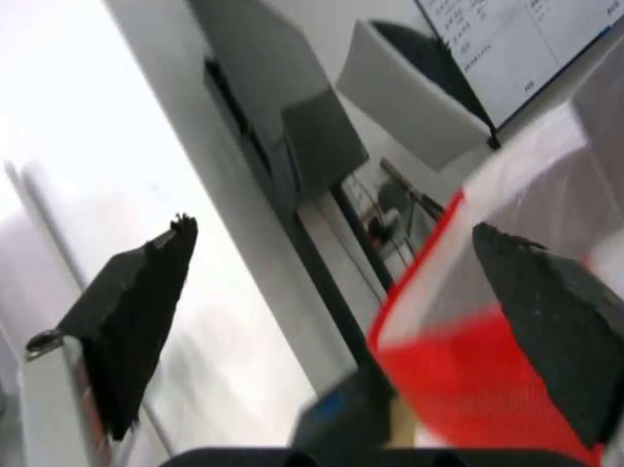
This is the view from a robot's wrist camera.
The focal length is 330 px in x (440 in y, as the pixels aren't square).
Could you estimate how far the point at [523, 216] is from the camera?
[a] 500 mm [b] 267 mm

[b]

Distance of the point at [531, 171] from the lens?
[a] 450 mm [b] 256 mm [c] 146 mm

[b]

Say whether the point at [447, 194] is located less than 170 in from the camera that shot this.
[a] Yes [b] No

[a]

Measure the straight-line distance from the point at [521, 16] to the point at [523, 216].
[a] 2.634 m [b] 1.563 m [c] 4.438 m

[a]

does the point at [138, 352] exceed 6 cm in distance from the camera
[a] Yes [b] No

[a]

